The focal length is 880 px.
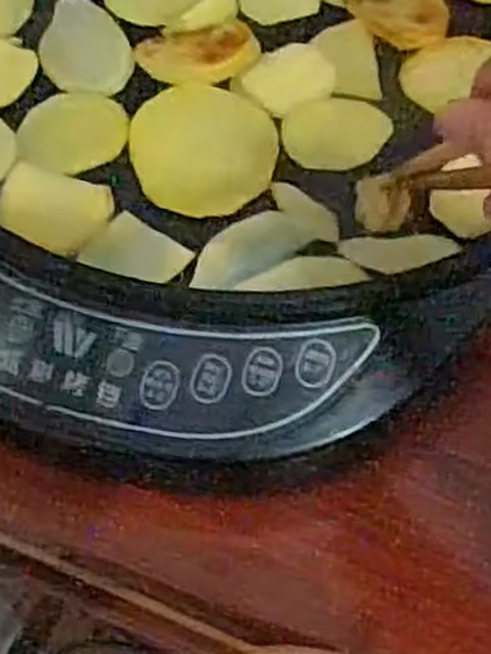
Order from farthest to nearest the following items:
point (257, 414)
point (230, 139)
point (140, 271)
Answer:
point (230, 139) → point (140, 271) → point (257, 414)

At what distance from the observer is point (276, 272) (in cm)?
34.2

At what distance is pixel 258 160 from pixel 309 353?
0.334ft

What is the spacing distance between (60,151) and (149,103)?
0.046m

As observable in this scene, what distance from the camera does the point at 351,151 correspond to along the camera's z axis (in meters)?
0.376

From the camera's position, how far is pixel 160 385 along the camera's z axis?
0.308 metres

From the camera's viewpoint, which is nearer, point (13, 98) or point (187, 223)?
point (187, 223)

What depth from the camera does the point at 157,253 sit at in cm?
34.7

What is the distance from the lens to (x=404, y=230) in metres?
0.357

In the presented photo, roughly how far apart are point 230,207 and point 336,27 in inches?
4.50

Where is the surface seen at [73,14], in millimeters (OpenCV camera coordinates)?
(-81, -146, 423)

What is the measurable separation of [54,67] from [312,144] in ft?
0.408

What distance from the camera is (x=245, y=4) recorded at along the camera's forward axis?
1.394ft

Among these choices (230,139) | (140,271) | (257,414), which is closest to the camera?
(257,414)

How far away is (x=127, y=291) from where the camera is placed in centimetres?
32.9

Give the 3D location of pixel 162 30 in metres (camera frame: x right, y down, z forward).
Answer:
(-0.039, -0.137, 0.417)

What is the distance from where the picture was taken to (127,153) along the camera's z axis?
0.376 metres

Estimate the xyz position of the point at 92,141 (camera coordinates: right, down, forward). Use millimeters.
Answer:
(-65, -78, 379)

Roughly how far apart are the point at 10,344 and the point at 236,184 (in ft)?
0.376

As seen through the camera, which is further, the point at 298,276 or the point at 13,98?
the point at 13,98

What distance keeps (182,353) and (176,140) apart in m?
0.114

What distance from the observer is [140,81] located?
401mm
